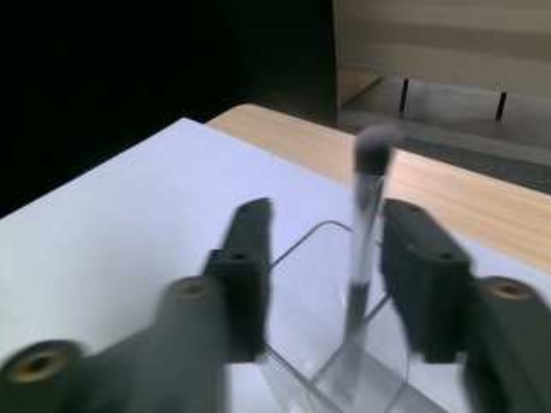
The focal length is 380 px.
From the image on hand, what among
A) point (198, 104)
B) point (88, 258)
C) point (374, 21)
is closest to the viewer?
point (88, 258)

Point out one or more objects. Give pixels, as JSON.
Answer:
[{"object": "brush", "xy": [364, 233]}]

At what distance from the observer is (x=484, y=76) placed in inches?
47.62

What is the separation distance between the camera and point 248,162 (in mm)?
404

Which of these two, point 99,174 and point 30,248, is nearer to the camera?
point 30,248

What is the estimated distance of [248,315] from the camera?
7.8 cm

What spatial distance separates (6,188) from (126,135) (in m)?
0.238

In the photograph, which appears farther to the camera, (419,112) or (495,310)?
(419,112)

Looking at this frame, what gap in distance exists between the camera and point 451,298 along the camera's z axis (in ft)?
0.229

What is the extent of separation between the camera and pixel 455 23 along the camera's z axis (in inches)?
46.31

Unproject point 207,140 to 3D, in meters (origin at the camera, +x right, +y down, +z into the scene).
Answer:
(-0.083, -0.081, 0.463)

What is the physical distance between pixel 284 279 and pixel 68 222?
0.320 metres

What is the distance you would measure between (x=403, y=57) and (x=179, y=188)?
1.262 meters

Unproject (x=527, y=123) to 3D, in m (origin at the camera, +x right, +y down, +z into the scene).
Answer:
(1.026, -0.340, 1.462)

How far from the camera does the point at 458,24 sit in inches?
46.17

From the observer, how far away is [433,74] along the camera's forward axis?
4.387 ft

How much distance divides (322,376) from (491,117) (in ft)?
5.727

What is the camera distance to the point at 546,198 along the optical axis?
0.302 m
